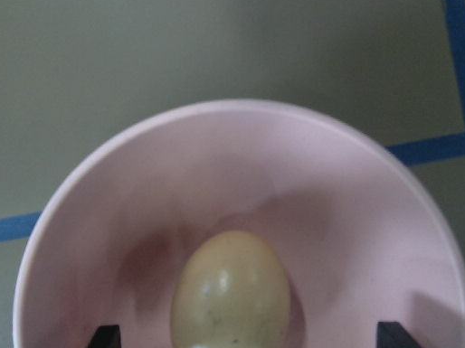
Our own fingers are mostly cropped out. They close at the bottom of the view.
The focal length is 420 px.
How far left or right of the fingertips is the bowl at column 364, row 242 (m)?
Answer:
right by 0.042
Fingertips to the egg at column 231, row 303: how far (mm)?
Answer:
22
